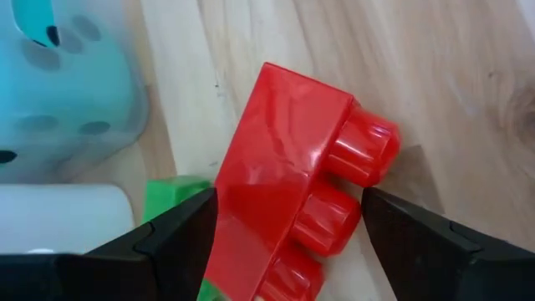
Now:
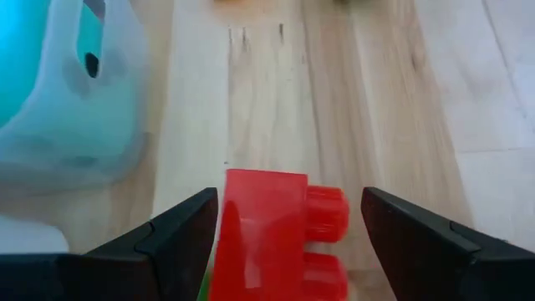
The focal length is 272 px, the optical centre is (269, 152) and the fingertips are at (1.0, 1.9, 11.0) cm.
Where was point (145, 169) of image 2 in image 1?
[155, 118]
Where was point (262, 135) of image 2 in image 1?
[243, 45]
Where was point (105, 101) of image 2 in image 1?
[85, 67]
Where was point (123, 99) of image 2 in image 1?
[108, 60]
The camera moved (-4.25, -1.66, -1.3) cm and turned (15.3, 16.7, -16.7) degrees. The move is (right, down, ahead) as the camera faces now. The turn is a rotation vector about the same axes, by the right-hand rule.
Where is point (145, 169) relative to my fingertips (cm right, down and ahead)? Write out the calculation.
Same point in image 1: (155, 118)
Lens distortion: small
Without the rotation = (155, 118) rotated by (-15.3, -16.7, 16.7) degrees = (56, 141)
Parallax in x = 56 - 145 = -89 px
Pixels from centre = 56 - 269 = -213 px
Depth = (focal length * move right - pixels from centre * move ahead) / parallax = (272 * (-4.25) - (-213) * (-1.3)) / (-89) = (-1156 - 276.9) / (-89) = -1432.9 / (-89) = 16.1 cm
Right of the camera = (x - centre x) * depth / focal length = (145 - 269) * 16.1 / 272 = -7.3 cm
Down from the camera = (y - centre y) * depth / focal length = (169 - 152) * 16.1 / 272 = 1.0 cm
From the fingertips = (right, down, depth) - fingertips = (-7.3, 1.0, 16.1) - (1.0, 1.9, 11.0) = (-8.3, -0.9, 5.1) cm
Between the fingers? no
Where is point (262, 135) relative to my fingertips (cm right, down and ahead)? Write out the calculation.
Same point in image 1: (243, 45)
Lens distortion: small
Without the rotation = (243, 45) rotated by (-15.3, -16.7, 16.7) degrees = (186, 104)
Parallax in x = 186 - 262 = -76 px
Pixels from centre = 186 - 269 = -83 px
Depth = (focal length * move right - pixels from centre * move ahead) / parallax = (272 * (-4.25) - (-83) * (-1.3)) / (-76) = (-1156 - 107.9) / (-76) = -1263.9 / (-76) = 16.6 cm
Right of the camera = (x - centre x) * depth / focal length = (262 - 269) * 16.6 / 272 = -0.4 cm
Down from the camera = (y - centre y) * depth / focal length = (135 - 152) * 16.6 / 272 = -1.0 cm
From the fingertips = (right, down, depth) - fingertips = (-0.4, -1.0, 16.6) - (1.0, 1.9, 11.0) = (-1.4, -2.9, 5.6) cm
Between the fingers? no
